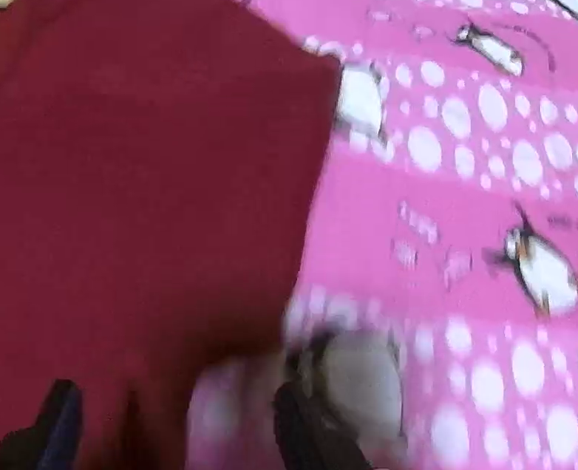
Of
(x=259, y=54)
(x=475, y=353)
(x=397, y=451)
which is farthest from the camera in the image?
(x=259, y=54)

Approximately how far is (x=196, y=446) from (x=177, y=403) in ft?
0.06

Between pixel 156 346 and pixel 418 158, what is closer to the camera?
pixel 156 346

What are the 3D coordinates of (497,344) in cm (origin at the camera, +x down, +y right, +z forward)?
(4.6, 9.8, 18.9)

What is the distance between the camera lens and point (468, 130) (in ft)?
0.75

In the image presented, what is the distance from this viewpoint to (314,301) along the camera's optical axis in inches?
7.39

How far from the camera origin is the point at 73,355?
6.40 inches

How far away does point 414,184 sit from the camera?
222 millimetres

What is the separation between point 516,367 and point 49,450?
18.8 cm

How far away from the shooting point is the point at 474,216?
217 mm

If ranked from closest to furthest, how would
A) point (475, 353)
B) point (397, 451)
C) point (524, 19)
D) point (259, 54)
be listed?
point (397, 451), point (475, 353), point (259, 54), point (524, 19)

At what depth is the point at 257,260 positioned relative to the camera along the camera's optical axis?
184 mm

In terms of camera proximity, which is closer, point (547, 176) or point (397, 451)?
point (397, 451)

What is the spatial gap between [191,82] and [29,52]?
0.10 m

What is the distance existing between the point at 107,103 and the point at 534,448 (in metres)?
0.26

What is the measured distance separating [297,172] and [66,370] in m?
0.13

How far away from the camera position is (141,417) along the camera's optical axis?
0.15 metres

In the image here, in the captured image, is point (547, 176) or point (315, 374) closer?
point (315, 374)

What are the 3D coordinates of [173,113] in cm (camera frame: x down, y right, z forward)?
(-5.8, -5.3, 20.6)

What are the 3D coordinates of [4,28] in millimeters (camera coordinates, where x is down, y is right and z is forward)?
(-132, -163, 216)

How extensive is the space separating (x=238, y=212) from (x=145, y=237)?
0.04 metres

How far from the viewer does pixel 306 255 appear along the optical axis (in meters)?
0.20

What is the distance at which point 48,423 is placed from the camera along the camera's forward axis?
3.33 inches
